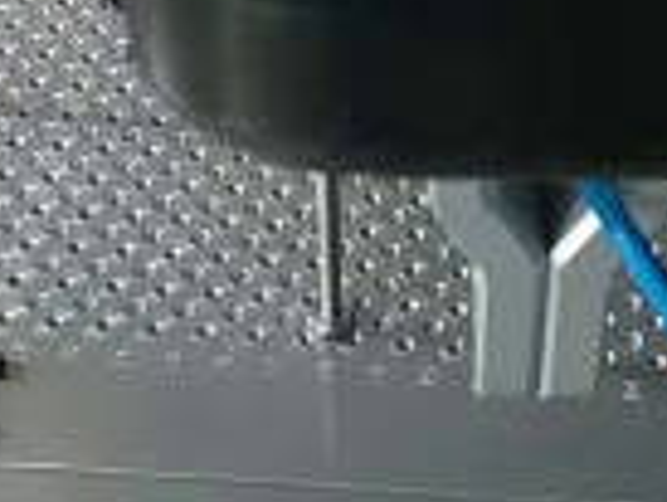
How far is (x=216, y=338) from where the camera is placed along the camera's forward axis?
59.1cm

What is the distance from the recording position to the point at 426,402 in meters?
0.566

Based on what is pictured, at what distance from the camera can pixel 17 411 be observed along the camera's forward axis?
56.7cm

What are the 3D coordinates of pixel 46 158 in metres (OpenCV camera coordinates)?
(-0.126, -0.041, 0.662)

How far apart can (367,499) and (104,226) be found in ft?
0.580

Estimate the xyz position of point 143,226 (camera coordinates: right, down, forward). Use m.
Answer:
(-0.080, -0.010, 0.633)

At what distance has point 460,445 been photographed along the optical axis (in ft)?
1.810

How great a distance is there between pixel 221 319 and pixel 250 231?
49mm

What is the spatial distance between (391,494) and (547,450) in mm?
62

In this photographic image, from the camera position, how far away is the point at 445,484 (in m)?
0.540

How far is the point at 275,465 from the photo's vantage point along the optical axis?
54.9 cm

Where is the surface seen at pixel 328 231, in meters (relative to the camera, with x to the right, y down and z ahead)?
(-0.002, -0.007, 0.561)

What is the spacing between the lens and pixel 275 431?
55.9 cm

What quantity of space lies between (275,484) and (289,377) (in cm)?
4.9

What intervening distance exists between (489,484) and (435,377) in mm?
53

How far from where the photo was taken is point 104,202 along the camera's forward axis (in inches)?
25.30

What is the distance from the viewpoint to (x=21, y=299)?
60.5cm
